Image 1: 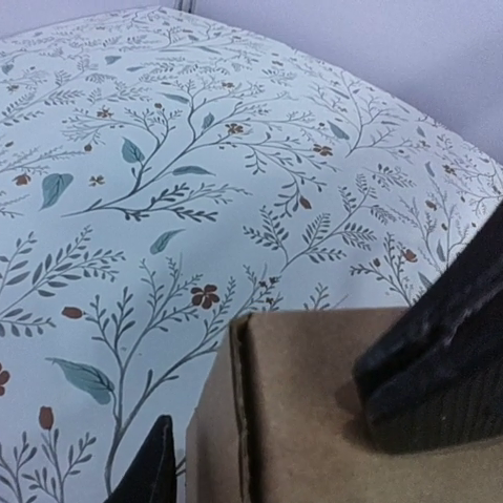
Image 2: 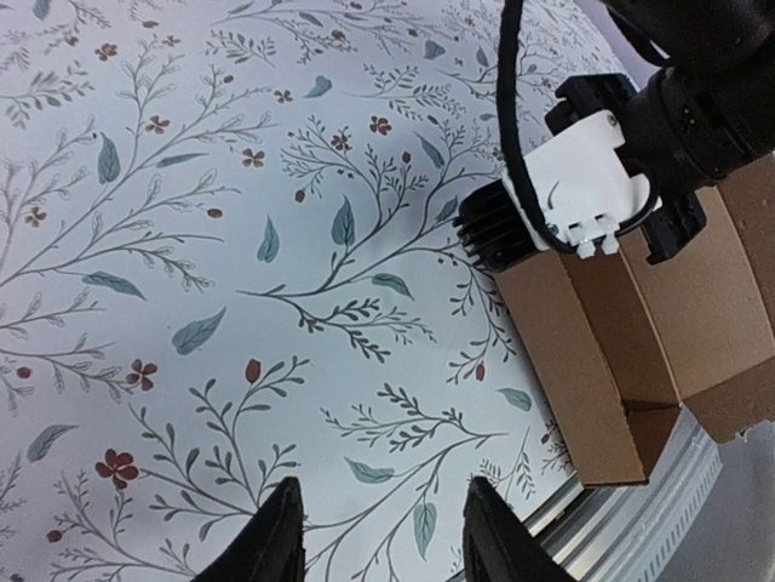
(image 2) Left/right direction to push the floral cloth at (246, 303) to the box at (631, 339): right.
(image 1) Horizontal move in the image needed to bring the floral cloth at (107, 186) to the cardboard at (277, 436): right.
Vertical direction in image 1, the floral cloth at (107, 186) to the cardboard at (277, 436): down.
